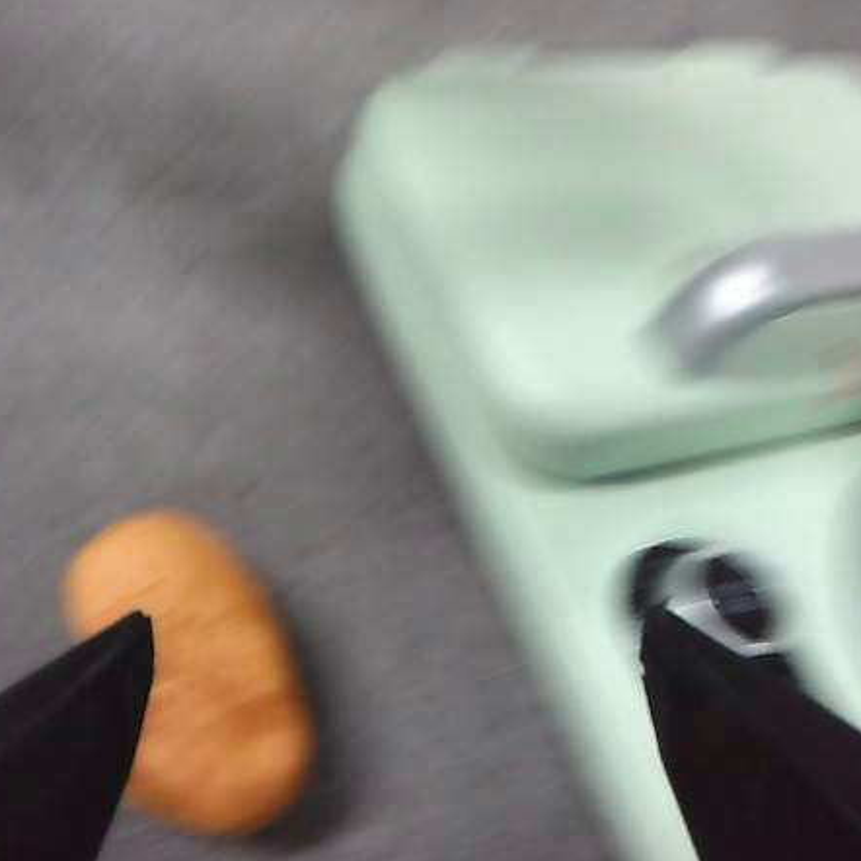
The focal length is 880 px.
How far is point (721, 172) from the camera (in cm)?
32.6
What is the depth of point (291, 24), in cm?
47.3
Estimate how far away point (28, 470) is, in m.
0.303
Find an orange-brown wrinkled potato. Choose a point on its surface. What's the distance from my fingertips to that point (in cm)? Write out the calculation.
Where the fingertips would meet: at (404, 638), depth ≈ 12.3 cm
Orange-brown wrinkled potato: at (223, 756), depth ≈ 23.1 cm
Forward = object depth - fingertip depth = 23.1 - 12.3 = 10.8 cm
Right of the fingertips ≈ -4.7 cm
Down from the fingertips ≈ 5.7 cm
Distance = sqrt(forward^2 + right^2 + down^2) = sqrt(10.8^2 + (-4.7)^2 + 5.7^2) = 13.1 cm
